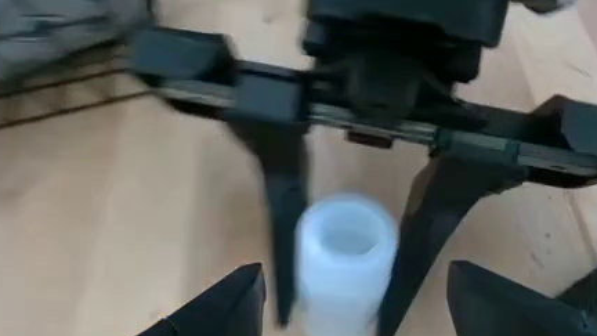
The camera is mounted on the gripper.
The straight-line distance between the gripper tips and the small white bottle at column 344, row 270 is 0.026 m.
